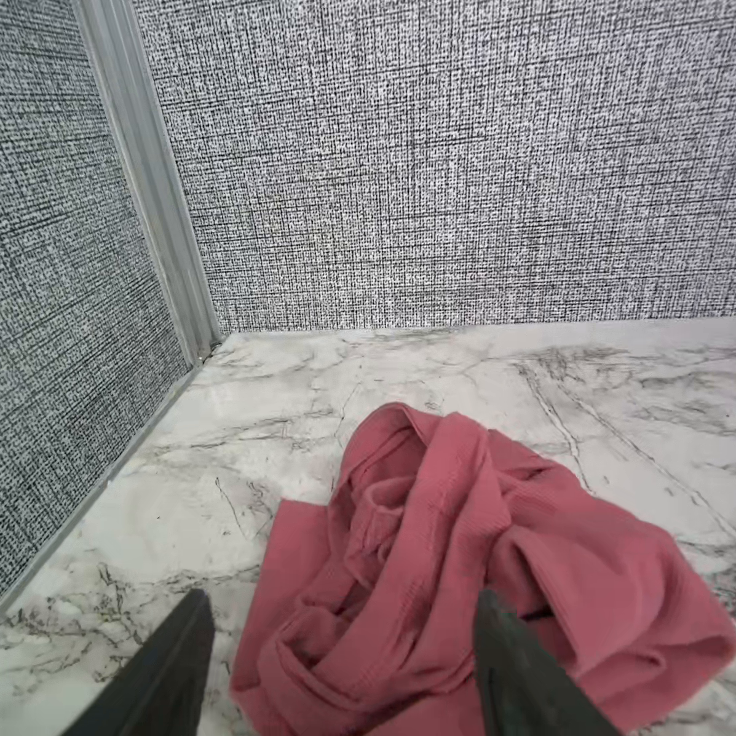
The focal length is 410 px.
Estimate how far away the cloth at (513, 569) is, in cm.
18.8
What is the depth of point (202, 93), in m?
0.438
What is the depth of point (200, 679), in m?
0.090
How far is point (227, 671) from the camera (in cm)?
20.7
